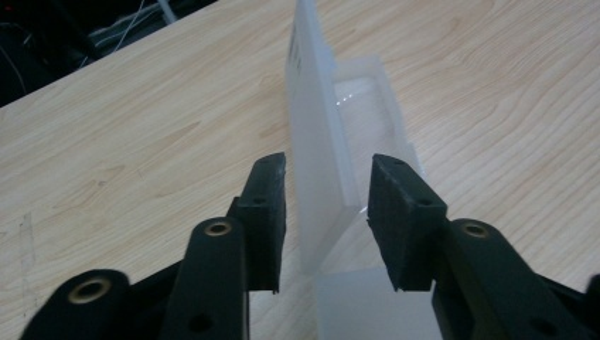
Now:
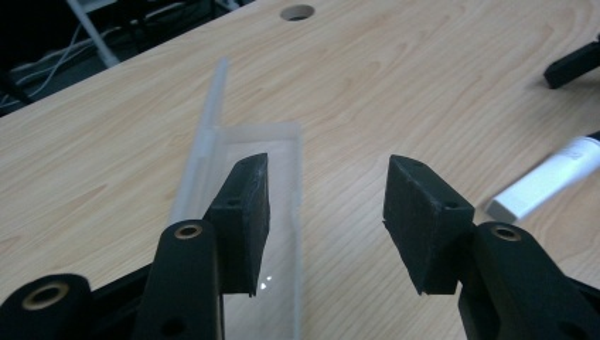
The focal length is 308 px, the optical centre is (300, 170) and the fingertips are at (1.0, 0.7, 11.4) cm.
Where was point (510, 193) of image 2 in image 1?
out of view
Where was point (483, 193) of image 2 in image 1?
out of view
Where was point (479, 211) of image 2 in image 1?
out of view
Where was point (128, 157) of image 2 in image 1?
[219, 96]
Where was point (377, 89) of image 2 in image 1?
[493, 29]
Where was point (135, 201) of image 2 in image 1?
[229, 138]
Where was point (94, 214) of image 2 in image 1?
[190, 148]
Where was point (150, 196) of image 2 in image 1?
[245, 133]
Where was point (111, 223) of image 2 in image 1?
[207, 157]
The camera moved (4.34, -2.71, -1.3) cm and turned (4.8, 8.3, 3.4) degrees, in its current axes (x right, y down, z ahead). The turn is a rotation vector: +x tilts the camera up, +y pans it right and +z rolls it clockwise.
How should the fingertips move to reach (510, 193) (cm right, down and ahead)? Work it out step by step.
In image 1: out of view, so can't triangulate
Estimated depth ≈ 19.9 cm
Right of the camera = (x - centre x) × depth / focal length = (510 - 300) × 19.9 / 308 = 13.6 cm
Down from the camera = (y - centre y) × depth / focal length = (193 - 170) × 19.9 / 308 = 1.5 cm
Offset = (right, down, depth) - fingertips = (13.6, 1.5, 19.9) - (1.0, 0.7, 11.4) = (12.6, 0.8, 8.5) cm
Between the fingers? no
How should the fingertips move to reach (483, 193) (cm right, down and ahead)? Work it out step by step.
In image 1: out of view, so can't triangulate
Estimated depth ≈ 22.4 cm
Right of the camera = (x - centre x) × depth / focal length = (483 - 300) × 22.4 / 308 = 13.3 cm
Down from the camera = (y - centre y) × depth / focal length = (193 - 170) × 22.4 / 308 = 1.7 cm
Offset = (right, down, depth) - fingertips = (13.3, 1.7, 22.4) - (1.0, 0.7, 11.4) = (12.3, 1.0, 11.0) cm
Between the fingers? no
